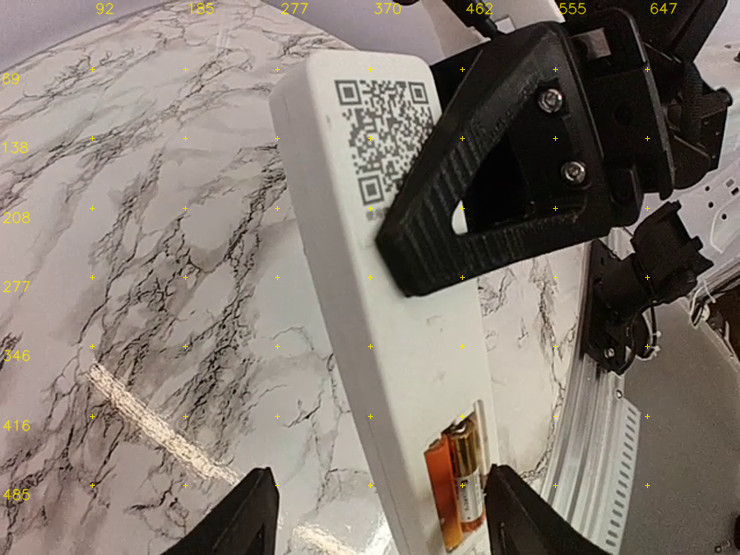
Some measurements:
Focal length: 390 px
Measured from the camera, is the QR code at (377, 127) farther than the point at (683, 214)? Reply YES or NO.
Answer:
NO
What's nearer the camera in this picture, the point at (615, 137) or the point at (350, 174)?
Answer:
point at (350, 174)
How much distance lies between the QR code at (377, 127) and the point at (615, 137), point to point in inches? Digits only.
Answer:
3.1
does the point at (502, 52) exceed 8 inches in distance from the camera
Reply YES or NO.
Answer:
NO
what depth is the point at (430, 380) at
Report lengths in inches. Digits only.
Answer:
3.4
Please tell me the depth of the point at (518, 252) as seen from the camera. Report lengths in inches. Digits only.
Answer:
3.6
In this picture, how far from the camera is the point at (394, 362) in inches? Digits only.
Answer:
3.1
